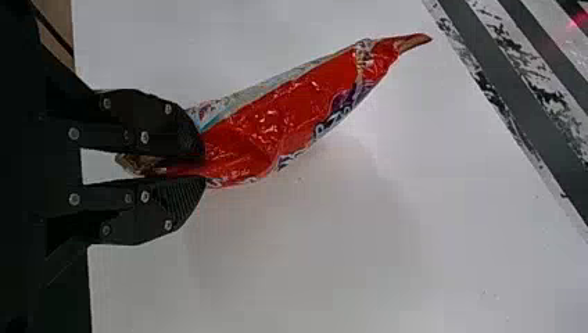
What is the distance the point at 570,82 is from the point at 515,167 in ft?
8.287

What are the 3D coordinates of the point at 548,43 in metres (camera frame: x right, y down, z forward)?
(2.025, -0.986, 2.423)

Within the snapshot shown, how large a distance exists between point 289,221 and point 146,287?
143 mm

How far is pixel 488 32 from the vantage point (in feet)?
7.298

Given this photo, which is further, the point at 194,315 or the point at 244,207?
the point at 244,207

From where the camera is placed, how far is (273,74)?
0.404 metres

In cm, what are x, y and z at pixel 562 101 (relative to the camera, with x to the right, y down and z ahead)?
(183.1, -43.9, 207.4)

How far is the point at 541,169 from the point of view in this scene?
167.7 cm

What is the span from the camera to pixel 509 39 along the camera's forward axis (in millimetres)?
2263

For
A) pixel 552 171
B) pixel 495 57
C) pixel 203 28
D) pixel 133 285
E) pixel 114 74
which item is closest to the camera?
pixel 133 285

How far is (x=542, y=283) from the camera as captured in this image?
37.5cm

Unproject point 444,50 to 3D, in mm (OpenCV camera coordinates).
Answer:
(267, -210, 549)

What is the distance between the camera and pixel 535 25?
2.508m

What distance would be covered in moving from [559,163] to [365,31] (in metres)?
1.902

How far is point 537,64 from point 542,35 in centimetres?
47.9

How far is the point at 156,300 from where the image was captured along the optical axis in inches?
10.04

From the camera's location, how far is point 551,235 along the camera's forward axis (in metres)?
0.416

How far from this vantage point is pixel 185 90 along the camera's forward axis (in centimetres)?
35.3

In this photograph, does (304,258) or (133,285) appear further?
(304,258)

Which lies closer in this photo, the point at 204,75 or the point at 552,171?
the point at 204,75

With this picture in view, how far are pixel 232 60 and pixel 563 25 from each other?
11.528 ft

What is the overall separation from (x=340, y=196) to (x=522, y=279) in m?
0.252

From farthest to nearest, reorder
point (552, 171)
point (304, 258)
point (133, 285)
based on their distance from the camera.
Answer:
point (552, 171), point (304, 258), point (133, 285)
